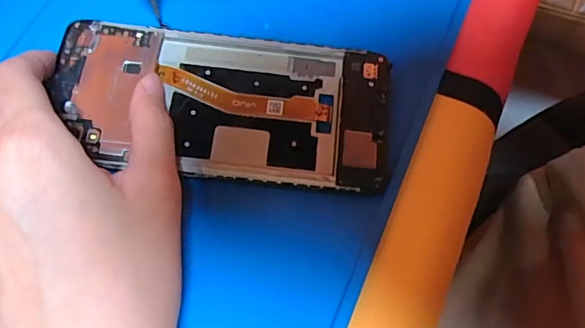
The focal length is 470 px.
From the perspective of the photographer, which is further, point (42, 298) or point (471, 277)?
point (471, 277)

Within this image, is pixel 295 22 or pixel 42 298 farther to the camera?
pixel 295 22

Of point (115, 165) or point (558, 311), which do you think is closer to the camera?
point (115, 165)

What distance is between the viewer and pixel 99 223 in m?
0.152

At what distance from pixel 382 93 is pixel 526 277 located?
22.7 centimetres

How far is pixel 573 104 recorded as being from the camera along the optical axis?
1.917ft

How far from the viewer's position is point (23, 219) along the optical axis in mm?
145

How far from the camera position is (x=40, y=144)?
149mm

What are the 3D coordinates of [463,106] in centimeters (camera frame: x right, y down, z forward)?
(8.1, -2.7, 22.4)

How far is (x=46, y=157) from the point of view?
149 millimetres

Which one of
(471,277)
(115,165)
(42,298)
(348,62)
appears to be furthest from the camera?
(471,277)

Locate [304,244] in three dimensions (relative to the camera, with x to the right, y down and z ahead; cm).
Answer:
(0.5, 3.4, 19.7)

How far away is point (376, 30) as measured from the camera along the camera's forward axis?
0.766 ft

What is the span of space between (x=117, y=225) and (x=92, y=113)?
0.231 ft

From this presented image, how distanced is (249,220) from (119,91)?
81 mm

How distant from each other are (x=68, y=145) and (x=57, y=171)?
1.1 cm

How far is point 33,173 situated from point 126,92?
7.2cm

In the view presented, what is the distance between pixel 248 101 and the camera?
0.701ft

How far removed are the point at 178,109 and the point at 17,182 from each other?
0.079 meters

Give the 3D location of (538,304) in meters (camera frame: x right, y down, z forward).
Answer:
(0.176, 0.101, 0.338)

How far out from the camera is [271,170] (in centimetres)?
20.1

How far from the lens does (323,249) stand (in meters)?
0.196

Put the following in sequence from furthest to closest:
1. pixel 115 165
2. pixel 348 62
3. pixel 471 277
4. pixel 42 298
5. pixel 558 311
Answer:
pixel 471 277
pixel 558 311
pixel 348 62
pixel 115 165
pixel 42 298
